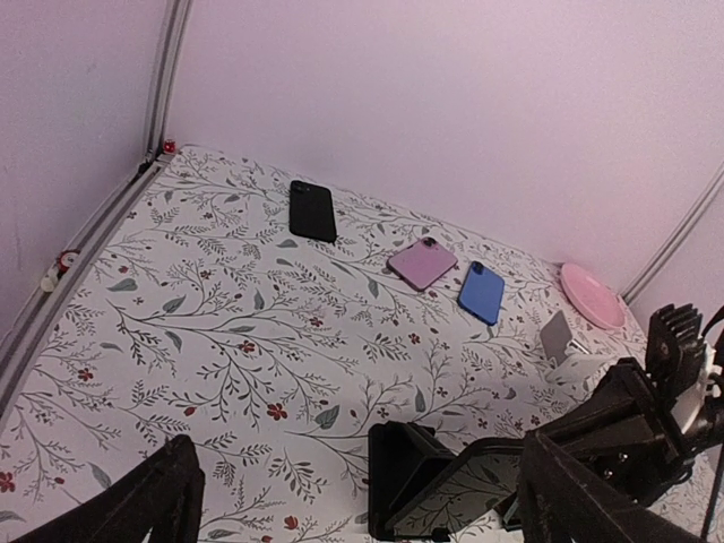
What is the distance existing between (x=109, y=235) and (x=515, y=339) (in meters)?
0.59

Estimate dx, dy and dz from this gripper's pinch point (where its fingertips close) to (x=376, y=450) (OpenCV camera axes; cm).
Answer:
(1.6, 11.8, 23.4)

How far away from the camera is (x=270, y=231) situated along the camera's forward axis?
1.721ft

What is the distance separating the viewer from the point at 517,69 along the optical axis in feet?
1.84

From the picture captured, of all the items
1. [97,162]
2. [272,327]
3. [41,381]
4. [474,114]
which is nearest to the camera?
[41,381]

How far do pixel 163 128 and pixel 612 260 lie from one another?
1.04 metres

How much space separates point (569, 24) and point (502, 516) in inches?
28.53

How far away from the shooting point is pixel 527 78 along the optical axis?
1.872 ft

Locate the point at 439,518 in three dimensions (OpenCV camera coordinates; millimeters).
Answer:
(63, 196, 251)

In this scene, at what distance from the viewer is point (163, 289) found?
38.0cm

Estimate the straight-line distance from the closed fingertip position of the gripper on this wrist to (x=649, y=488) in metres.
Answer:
0.23

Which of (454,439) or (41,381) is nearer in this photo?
(41,381)

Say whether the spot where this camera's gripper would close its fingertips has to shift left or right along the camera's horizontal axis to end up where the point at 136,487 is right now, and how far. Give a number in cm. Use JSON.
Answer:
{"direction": "left", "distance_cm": 4.8}

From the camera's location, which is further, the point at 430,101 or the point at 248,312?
the point at 430,101

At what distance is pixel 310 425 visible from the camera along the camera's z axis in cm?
33.4

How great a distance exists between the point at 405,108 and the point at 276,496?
581mm

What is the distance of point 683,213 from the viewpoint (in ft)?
2.45

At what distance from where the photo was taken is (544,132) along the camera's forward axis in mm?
635

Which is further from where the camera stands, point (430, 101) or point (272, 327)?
point (430, 101)

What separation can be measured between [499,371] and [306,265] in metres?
0.30

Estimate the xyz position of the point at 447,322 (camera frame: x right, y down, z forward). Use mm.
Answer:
(123, 79, 523)

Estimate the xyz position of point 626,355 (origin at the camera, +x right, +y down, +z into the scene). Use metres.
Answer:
(0.563, 0.189, 0.663)

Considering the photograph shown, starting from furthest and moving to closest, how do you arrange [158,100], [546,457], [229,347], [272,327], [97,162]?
[158,100] > [97,162] > [272,327] > [229,347] > [546,457]

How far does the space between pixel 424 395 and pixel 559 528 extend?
1.146 ft

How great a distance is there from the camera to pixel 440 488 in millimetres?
219

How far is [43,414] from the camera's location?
229 millimetres

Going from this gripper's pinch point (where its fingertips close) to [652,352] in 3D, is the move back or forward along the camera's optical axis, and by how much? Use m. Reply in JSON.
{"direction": "forward", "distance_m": 0.088}
